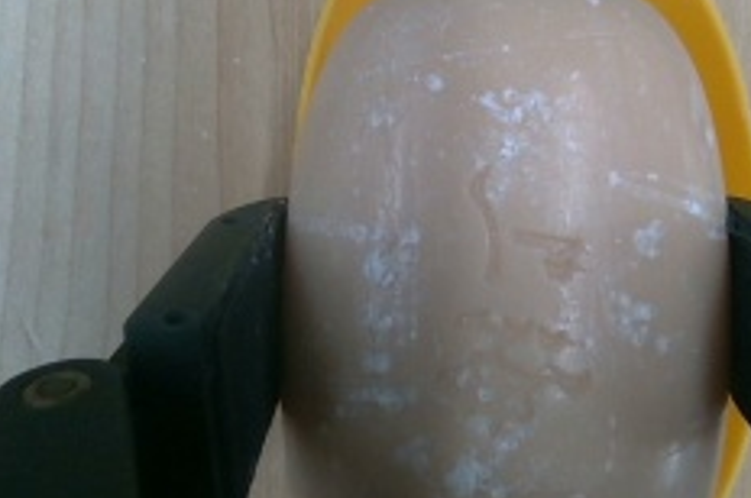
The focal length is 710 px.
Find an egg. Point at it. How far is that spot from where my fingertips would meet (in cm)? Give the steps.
Where the fingertips would meet: at (497, 253), depth ~ 11.2 cm
Egg: at (506, 286), depth ~ 7.6 cm
Ahead = object depth - fingertip depth = 7.6 - 11.2 = -3.6 cm
Right of the fingertips ~ -0.2 cm
Down from the fingertips ~ 0.1 cm
Straight-line distance = sqrt(ahead**2 + right**2 + down**2) = sqrt((-3.6)**2 + (-0.2)**2 + 0.1**2) = 3.6 cm
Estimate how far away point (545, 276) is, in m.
0.076
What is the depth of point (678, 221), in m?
0.083
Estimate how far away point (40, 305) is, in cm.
15.7
